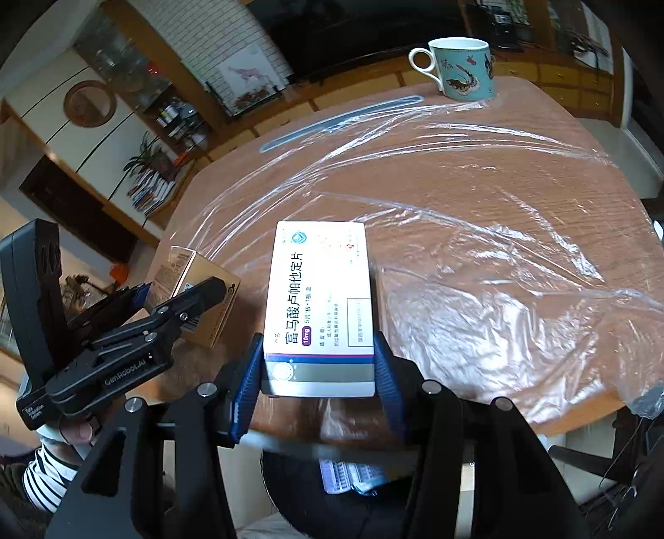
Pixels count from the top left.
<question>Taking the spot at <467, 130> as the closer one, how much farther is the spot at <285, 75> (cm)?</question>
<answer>Around 129.6 cm</answer>
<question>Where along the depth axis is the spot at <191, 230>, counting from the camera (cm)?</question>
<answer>Around 35.8 cm</answer>
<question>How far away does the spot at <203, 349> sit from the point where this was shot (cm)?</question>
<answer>Around 23.0 cm</answer>
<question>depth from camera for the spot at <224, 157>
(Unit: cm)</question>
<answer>Around 45.4 cm</answer>
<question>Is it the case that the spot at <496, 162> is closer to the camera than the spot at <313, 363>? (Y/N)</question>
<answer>N</answer>
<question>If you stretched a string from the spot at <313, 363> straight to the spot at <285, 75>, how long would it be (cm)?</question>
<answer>Around 216.7 cm</answer>
